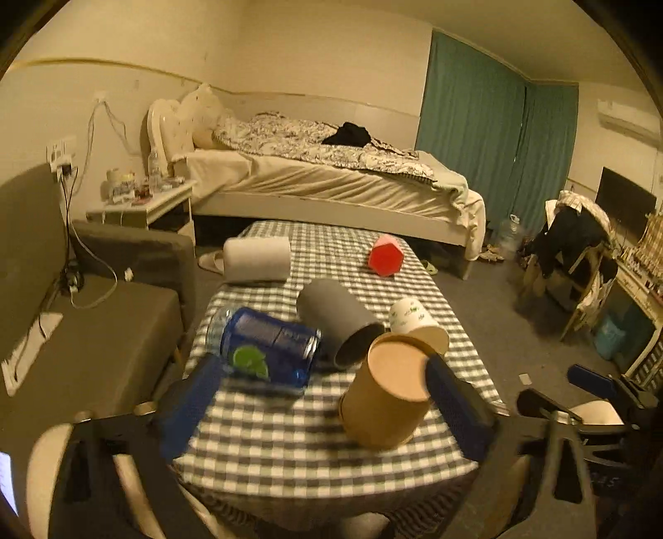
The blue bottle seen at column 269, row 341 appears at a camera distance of 22.4 cm.
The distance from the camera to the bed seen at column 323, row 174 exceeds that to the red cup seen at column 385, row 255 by 80.0 cm.
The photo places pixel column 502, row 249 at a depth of 211.4 cm.
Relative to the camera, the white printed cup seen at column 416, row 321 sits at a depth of 27.5 cm.
